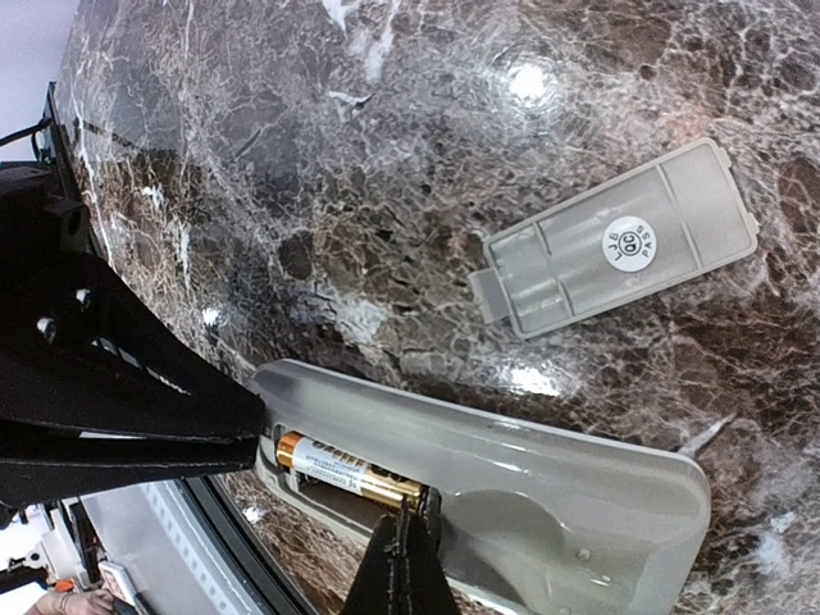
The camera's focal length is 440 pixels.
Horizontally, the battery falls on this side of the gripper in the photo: left
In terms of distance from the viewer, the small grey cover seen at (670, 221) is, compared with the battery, closer.
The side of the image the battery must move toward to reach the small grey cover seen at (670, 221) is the right.
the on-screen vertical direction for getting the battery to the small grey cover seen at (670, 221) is up
